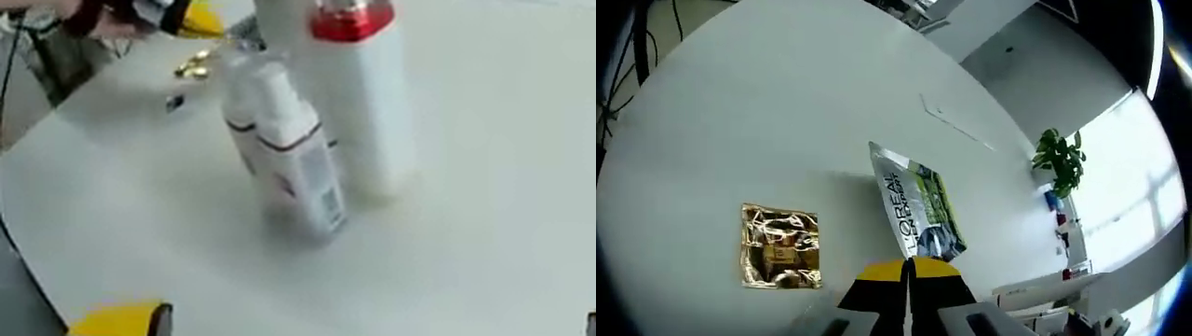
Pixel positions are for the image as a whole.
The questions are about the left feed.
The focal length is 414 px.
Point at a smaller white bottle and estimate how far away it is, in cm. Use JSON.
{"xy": [279, 146], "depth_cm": 20.4}
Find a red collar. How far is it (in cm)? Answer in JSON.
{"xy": [353, 22], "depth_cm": 19.9}
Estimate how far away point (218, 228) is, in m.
0.271
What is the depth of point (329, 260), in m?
0.238
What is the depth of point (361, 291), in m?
0.218
